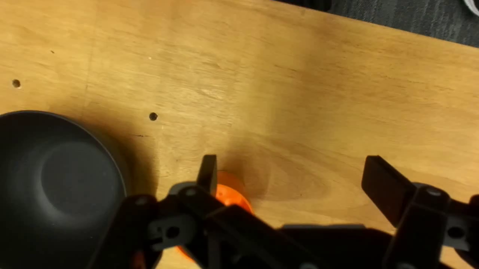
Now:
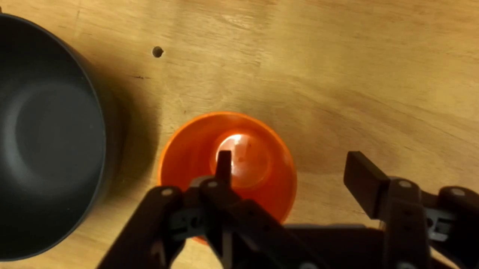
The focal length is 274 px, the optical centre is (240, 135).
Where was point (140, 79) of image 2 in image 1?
[140, 137]
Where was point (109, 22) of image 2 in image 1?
[113, 93]
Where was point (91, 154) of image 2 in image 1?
[105, 194]
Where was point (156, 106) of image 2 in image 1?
[154, 157]
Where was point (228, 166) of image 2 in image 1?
on the gripper
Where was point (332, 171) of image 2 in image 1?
[286, 199]
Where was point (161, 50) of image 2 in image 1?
[155, 115]
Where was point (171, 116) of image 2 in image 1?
[167, 164]
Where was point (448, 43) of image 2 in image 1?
[360, 110]
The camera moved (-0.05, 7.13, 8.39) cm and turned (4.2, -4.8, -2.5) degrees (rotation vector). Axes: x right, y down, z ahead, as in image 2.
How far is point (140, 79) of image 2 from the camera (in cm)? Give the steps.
Same point in image 1: (140, 137)
Lens distortion: small
Without the rotation = (140, 137) rotated by (-4.2, 4.8, 2.5) degrees = (165, 153)
Disparity in y = 153 - 79 = 74 px
Pixels from centre = 153 - 135 = 18 px
Depth = (focal length * move down - pixels from centre * move ahead) / disparity = (274 * 7.13 - 18 * 8.39) / 74 = (1953.62 - 151.02) / 74 = 1802.6 / 74 = 24.4 cm
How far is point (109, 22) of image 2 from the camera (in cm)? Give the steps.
Same point in image 1: (113, 93)
Lens distortion: small
Without the rotation = (113, 93) rotated by (-4.2, 4.8, 2.5) degrees = (142, 110)
Disparity in y = 110 - 22 = 88 px
Pixels from centre = 110 - 135 = -25 px
Depth = (focal length * move down - pixels from centre * move ahead) / disparity = (274 * 7.13 - (-25) * 8.39) / 88 = (1953.62 - (-209.75)) / 88 = 2163.37 / 88 = 24.6 cm
